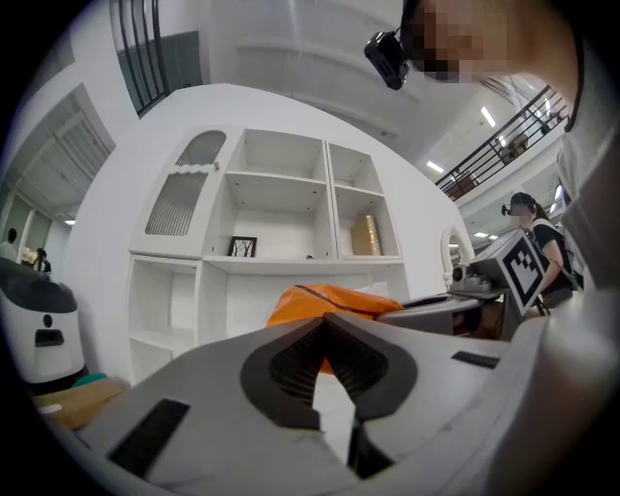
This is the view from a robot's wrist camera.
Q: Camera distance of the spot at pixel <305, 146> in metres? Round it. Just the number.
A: 0.66
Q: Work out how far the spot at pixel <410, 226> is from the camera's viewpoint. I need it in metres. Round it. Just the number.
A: 0.97
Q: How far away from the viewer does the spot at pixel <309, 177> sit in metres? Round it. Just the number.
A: 0.80
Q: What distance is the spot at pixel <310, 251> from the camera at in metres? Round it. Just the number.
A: 0.69
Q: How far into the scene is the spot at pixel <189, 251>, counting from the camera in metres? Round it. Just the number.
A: 0.33
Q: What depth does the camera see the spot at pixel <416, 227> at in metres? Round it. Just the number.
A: 0.99
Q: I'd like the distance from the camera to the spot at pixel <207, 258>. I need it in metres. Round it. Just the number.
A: 0.36
